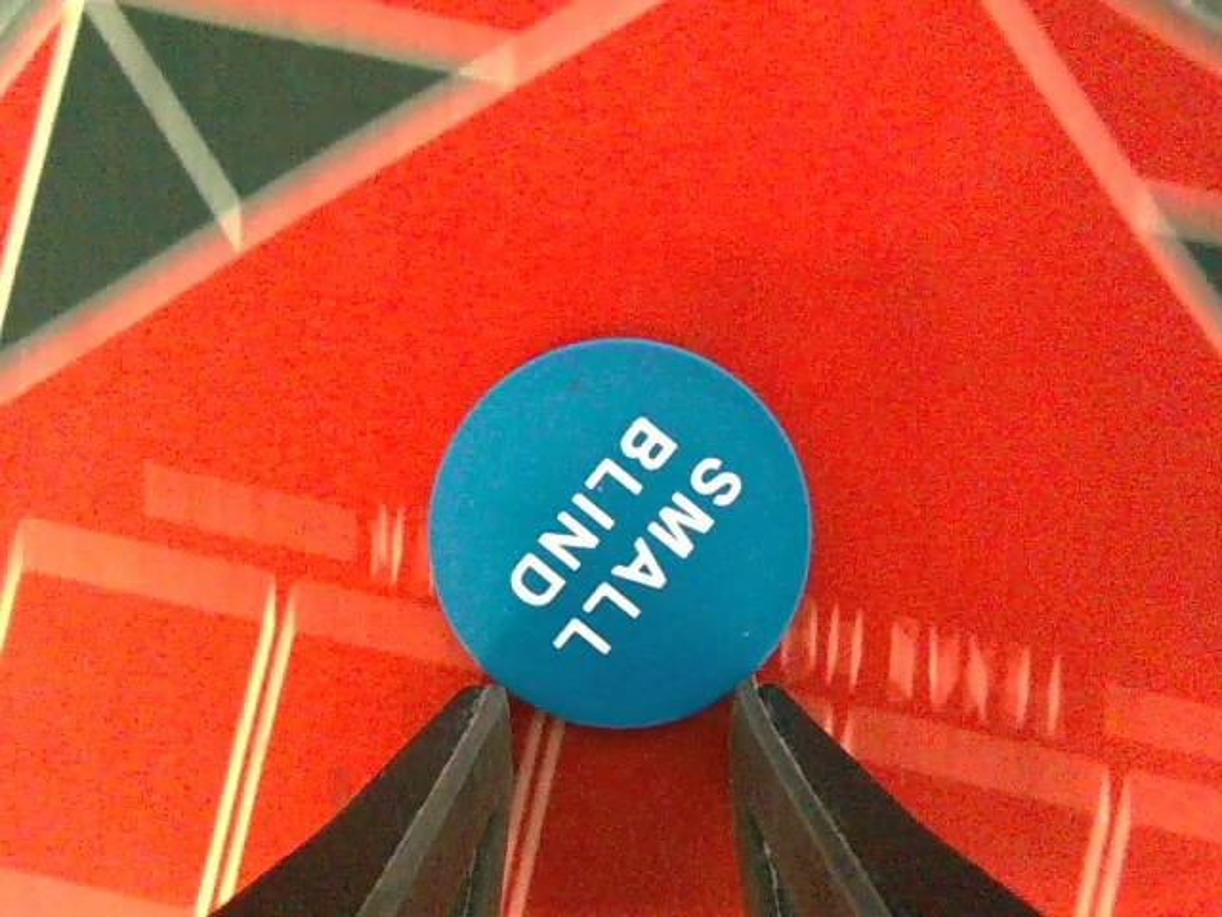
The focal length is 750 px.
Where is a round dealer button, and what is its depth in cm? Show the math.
Position in the image: (621, 507)
Opposite edges: (484, 397), (755, 669)
Apparent size = sqrt((755 - 484)^2 + (669 - 397)^2) = 384 px
True size ≈ 4.7 cm
Distance from the camera = focal length * true size / apparent size = 750 * 4.7 / 384 = 9.2 cm
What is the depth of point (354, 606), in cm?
9.6
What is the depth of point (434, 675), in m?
0.096
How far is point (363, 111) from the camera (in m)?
0.098
